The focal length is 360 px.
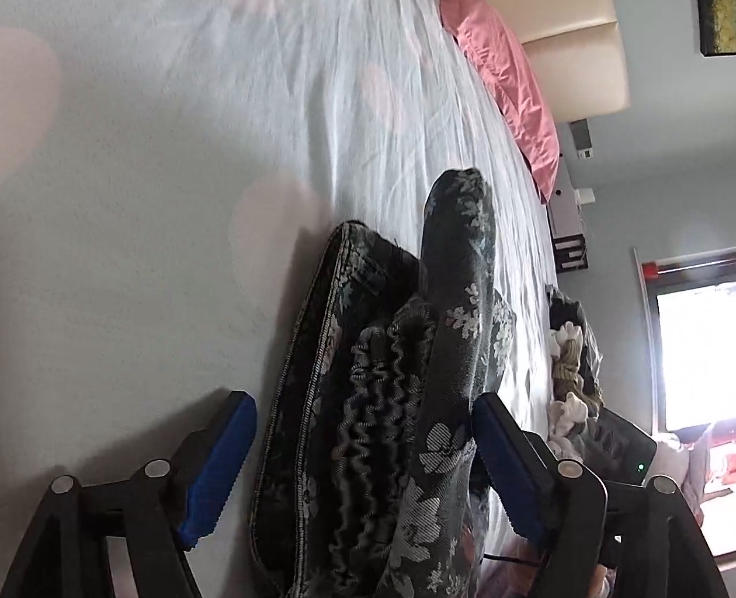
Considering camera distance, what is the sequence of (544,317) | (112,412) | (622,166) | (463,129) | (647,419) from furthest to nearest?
(622,166), (647,419), (544,317), (463,129), (112,412)

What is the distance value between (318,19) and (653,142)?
6.515 ft

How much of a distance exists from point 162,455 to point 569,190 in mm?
1843

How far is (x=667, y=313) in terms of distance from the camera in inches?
58.34

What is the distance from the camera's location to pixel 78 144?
0.085 meters

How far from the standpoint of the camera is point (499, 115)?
0.782 meters

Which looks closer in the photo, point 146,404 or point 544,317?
point 146,404

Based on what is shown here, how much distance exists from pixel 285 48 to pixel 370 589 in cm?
27.8

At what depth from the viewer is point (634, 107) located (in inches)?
45.10

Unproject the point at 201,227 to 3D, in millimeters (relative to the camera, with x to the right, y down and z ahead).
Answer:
(-65, -28, 127)

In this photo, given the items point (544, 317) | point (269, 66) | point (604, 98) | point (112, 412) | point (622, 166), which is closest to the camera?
point (112, 412)

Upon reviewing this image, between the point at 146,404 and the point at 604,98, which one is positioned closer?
the point at 146,404

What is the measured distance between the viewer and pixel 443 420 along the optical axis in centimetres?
10.9

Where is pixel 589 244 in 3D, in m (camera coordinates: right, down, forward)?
(1.238, -0.302, 1.721)

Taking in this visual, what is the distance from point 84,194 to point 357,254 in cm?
11.2

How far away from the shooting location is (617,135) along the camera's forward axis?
135.2 centimetres

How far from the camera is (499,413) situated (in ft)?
0.330

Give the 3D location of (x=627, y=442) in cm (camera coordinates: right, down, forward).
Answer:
(18.9, 10.5, 19.6)

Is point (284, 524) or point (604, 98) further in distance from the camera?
point (604, 98)

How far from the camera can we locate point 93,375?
8.5 cm

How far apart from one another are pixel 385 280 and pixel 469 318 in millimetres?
51

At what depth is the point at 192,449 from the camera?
0.277 feet
